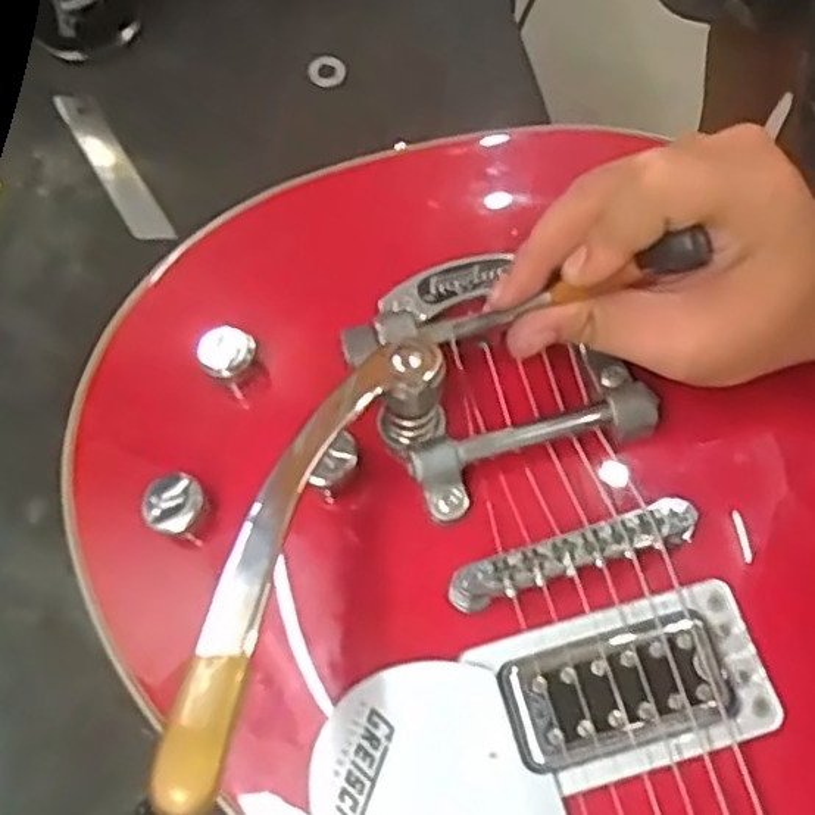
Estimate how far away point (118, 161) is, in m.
0.44
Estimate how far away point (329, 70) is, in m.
0.46
